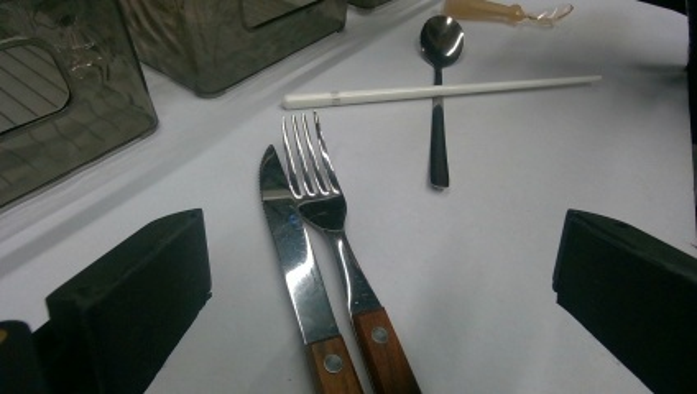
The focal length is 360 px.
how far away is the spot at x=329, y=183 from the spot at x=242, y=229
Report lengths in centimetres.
4.9 centimetres or so.
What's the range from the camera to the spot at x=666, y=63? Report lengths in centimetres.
Estimated at 32.8 centimetres.
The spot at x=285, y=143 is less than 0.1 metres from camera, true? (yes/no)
No
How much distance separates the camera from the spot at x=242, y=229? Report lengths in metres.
The camera is 0.161 metres from the spot at x=242, y=229.
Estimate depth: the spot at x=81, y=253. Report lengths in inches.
Around 5.7 inches.
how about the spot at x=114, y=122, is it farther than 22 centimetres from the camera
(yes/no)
No
